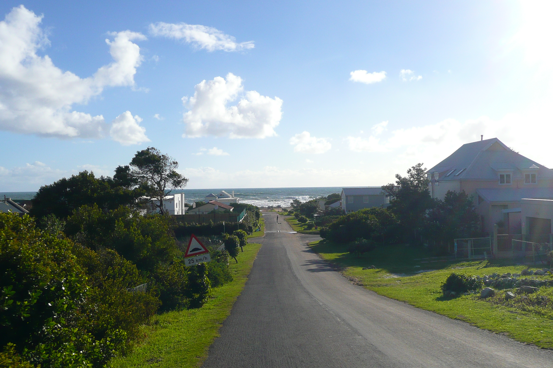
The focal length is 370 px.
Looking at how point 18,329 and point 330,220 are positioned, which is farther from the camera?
point 330,220

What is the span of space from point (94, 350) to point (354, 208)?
202 feet

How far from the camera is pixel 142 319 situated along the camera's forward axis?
10338mm

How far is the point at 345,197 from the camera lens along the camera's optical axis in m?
66.6

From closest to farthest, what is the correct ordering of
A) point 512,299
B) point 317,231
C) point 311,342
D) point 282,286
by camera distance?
point 311,342
point 512,299
point 282,286
point 317,231

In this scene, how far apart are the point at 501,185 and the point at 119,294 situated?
116 feet

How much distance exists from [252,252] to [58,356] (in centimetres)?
2959

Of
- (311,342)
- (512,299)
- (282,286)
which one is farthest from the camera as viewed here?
(282,286)

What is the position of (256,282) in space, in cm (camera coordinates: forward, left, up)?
(1974, 106, -528)

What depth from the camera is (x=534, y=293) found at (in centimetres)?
1138

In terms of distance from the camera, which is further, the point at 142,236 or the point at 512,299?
the point at 142,236

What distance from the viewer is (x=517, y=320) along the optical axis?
9425 millimetres

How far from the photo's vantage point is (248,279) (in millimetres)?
20719

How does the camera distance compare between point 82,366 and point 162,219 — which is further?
point 162,219

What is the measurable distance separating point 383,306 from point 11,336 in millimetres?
10997

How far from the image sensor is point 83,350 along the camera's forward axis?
237 inches

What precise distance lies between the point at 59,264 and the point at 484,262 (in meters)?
22.7

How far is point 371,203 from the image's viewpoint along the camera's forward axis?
65.5 metres

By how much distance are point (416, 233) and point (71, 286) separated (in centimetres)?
3105

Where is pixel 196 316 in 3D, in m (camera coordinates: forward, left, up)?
(12.47, 2.72, -4.50)

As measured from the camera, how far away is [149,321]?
1139 cm

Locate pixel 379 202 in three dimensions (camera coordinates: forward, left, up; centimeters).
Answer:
(6511, -1802, -331)

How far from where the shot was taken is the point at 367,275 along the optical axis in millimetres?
21930
